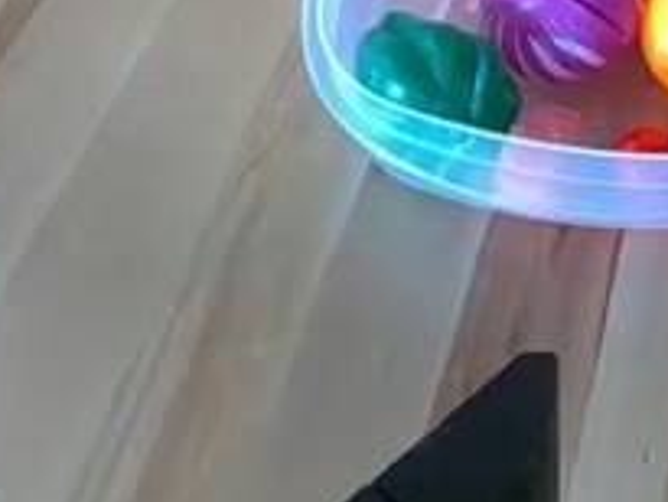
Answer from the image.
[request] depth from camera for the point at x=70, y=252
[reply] About 13.4 inches.
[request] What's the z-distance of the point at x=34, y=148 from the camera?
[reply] About 14.2 inches.
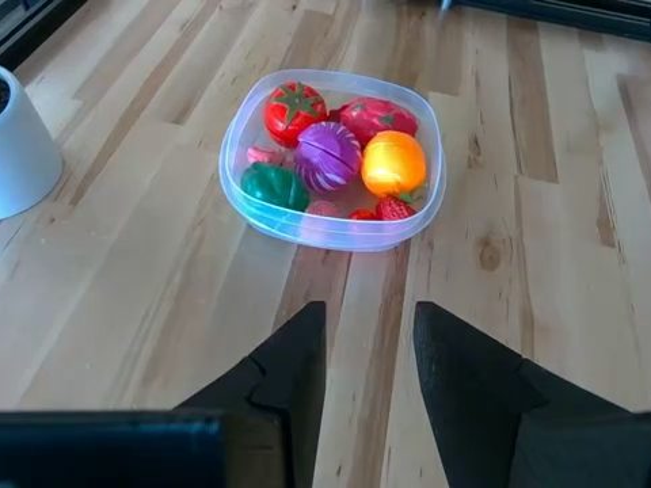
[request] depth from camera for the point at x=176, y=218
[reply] About 13.4 inches.
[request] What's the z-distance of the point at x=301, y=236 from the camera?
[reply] About 12.4 inches.
